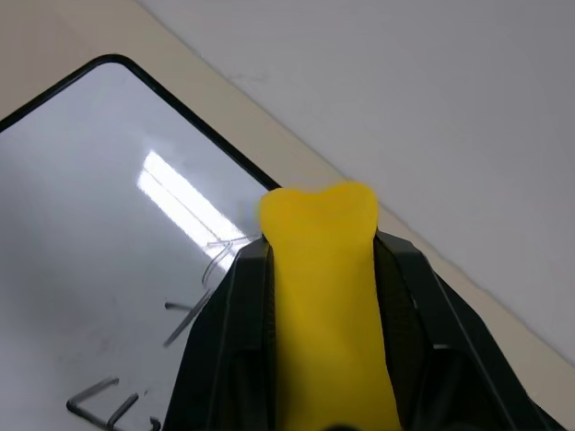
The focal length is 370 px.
What's the straight distance from point 306,290 over to the eraser @ 322,289? No need to be exact.
4 mm
Where along the depth axis is point 457,326, counting from the camera?
Options: 44 mm | 64 mm
64 mm
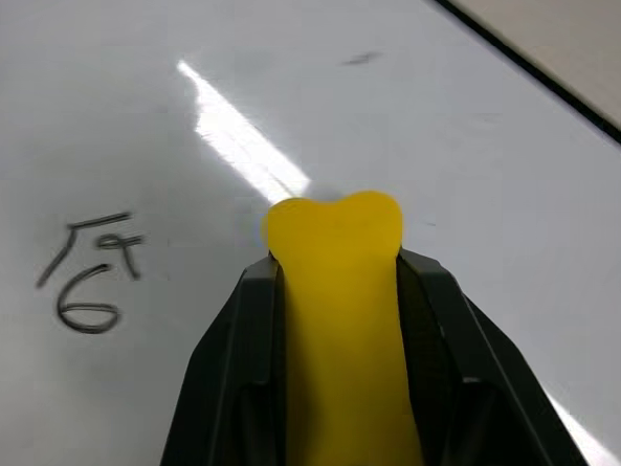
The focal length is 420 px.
What's the straight distance from the yellow eraser @ 338,294 over to point 339,234?
Options: 14 mm | 29 mm
14 mm
Where along the depth axis is the yellow eraser @ 338,294, counting from the camera?
Options: 88 mm | 179 mm | 43 mm
88 mm
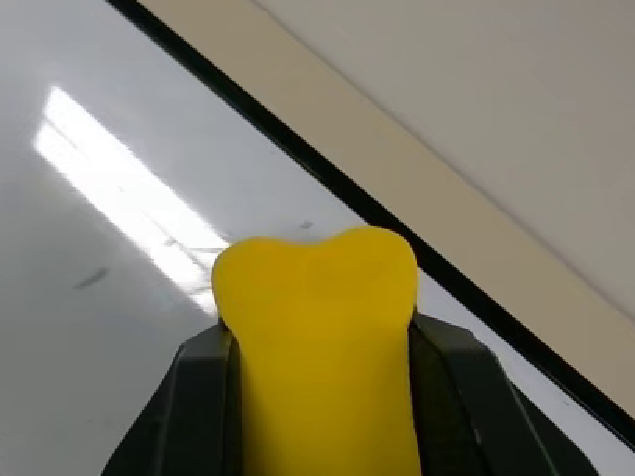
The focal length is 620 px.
What's the straight distance from point 290,69 over to the yellow eraser @ 322,411?
Options: 36 mm | 123 mm | 66 mm | 227 mm
66 mm
Where along the depth axis is point 227,77, counting from the camera?
Options: 230 mm | 448 mm | 118 mm
118 mm
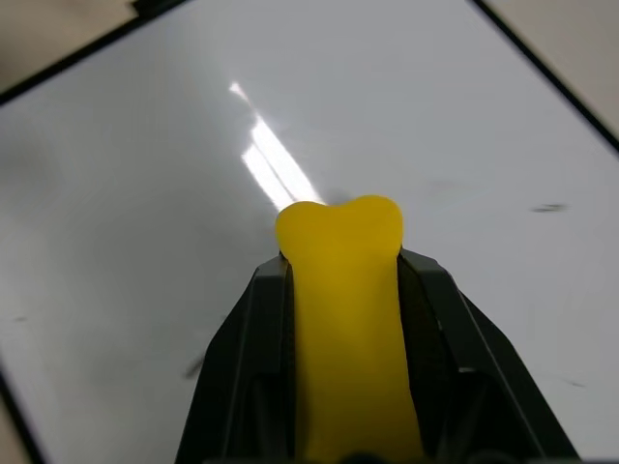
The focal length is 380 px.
What's the straight distance from the yellow eraser @ 347,330 over to point 314,409? No need to be exact.
18 mm
Where along the depth axis is the yellow eraser @ 347,330, counting from the camera?
Options: 50 mm | 81 mm
81 mm
